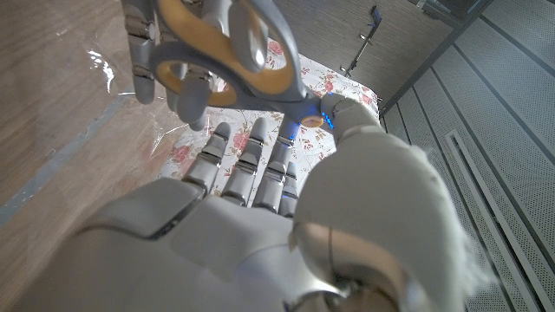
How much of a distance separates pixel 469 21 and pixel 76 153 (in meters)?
2.324

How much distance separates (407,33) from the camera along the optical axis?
161.7cm

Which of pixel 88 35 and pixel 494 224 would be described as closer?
pixel 88 35

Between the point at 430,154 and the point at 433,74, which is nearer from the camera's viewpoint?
the point at 430,154

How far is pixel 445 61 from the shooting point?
5.238 ft

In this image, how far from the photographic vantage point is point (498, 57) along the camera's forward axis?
4.045 feet

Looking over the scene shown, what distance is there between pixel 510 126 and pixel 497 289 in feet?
2.623

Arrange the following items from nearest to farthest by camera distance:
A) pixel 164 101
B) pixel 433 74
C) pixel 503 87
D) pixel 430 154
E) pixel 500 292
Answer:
1. pixel 164 101
2. pixel 500 292
3. pixel 503 87
4. pixel 430 154
5. pixel 433 74

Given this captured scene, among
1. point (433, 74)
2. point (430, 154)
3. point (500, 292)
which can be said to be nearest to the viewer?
point (500, 292)

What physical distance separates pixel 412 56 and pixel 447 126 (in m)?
0.716

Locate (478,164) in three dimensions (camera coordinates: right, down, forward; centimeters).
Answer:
(118.0, 0.9, 115.4)

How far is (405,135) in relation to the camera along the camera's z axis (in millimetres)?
1759

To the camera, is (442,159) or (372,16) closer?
(442,159)

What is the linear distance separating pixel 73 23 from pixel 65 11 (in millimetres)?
13

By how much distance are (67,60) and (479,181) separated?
1.675 metres

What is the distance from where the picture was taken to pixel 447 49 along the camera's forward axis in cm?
160.9

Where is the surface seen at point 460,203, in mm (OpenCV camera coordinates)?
(1098, 231, 1183)

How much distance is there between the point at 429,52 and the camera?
1.683 m

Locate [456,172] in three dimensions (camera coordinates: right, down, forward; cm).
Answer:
(113.8, 6.1, 125.1)

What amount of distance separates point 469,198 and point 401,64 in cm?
122.7

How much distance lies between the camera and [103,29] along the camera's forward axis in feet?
0.805

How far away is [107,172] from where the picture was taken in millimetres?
335

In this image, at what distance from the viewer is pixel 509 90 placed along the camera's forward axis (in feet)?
3.690
